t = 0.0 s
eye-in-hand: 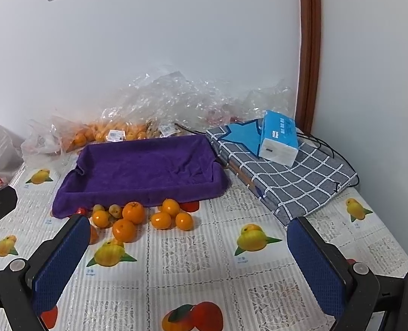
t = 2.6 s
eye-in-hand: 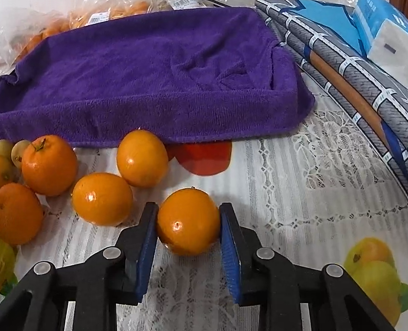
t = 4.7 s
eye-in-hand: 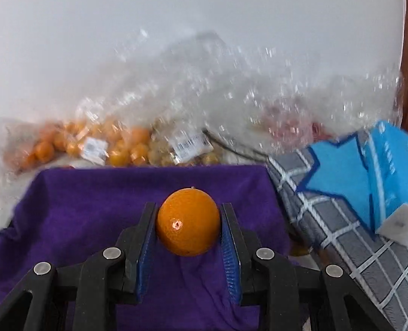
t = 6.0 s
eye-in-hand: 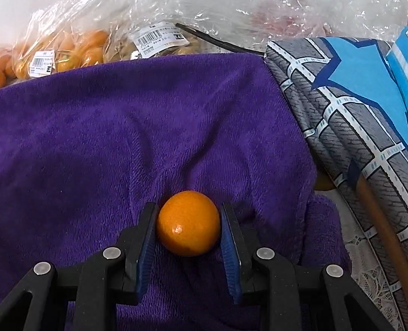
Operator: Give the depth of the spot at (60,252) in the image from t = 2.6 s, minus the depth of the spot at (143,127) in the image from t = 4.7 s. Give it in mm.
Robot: -247 millimetres
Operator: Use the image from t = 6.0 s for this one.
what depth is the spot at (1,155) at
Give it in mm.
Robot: 164 millimetres
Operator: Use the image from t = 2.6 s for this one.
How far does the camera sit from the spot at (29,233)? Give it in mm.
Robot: 112 millimetres
